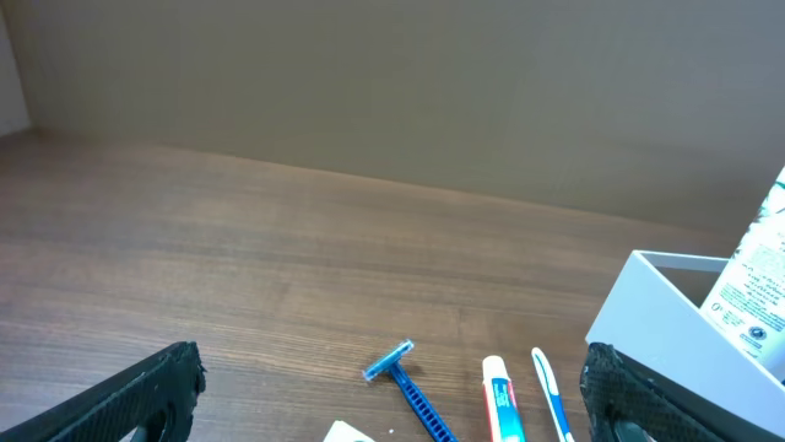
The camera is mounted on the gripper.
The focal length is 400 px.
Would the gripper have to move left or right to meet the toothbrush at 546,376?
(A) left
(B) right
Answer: B
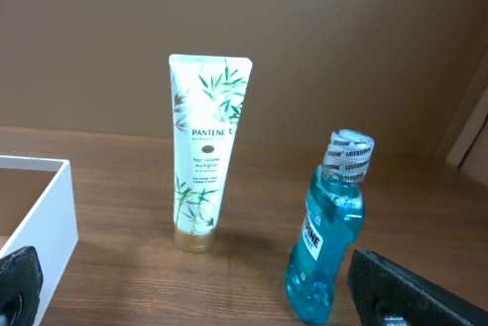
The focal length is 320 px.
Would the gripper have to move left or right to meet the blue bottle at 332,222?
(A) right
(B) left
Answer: A
